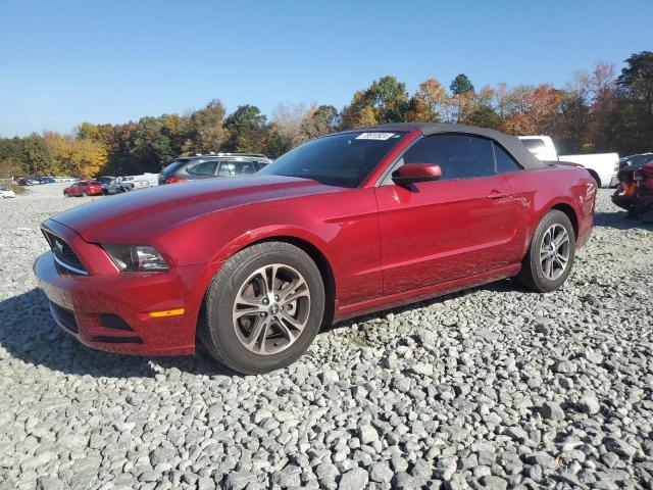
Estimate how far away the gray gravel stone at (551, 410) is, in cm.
237.1
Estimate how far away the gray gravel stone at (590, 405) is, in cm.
241.0
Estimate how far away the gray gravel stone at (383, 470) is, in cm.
195.8
